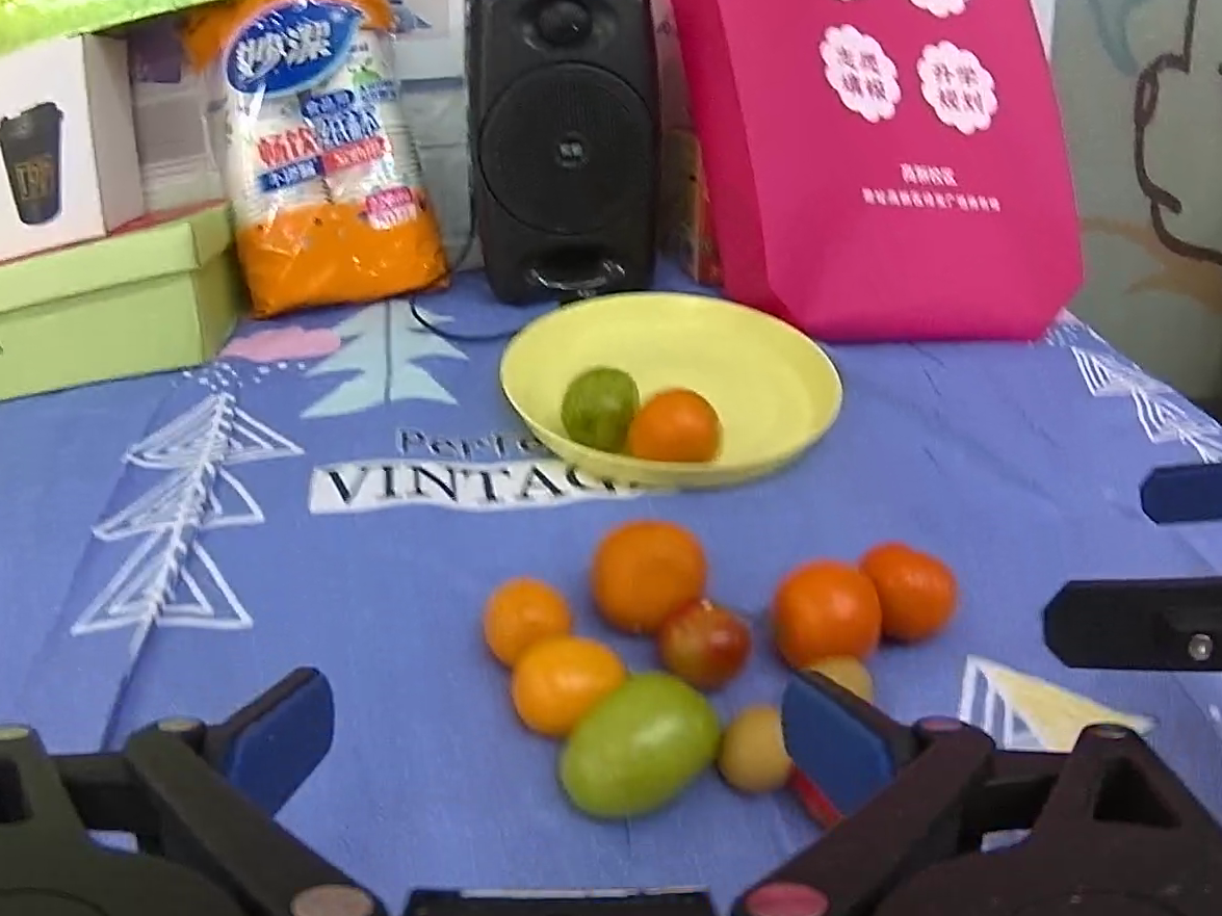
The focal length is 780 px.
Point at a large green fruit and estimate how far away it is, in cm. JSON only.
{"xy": [638, 744], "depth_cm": 20.3}
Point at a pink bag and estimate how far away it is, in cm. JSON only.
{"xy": [861, 87], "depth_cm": 45.0}
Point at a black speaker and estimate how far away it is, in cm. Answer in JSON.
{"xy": [562, 139], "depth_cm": 47.4}
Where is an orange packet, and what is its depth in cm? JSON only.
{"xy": [331, 139], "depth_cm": 48.7}
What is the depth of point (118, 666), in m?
0.252
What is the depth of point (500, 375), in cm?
40.9
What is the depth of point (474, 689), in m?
0.258
